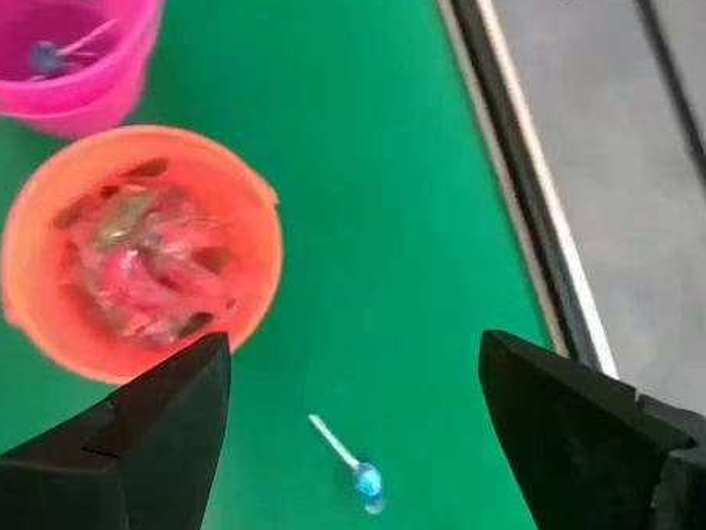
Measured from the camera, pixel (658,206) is 168.0 cm away.
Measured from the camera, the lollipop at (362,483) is 40.2 cm away.
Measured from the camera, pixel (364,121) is 45.3 cm away.
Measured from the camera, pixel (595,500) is 7.4 cm away.
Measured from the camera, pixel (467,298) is 45.9 cm away.
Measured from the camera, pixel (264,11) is 44.1 cm away.
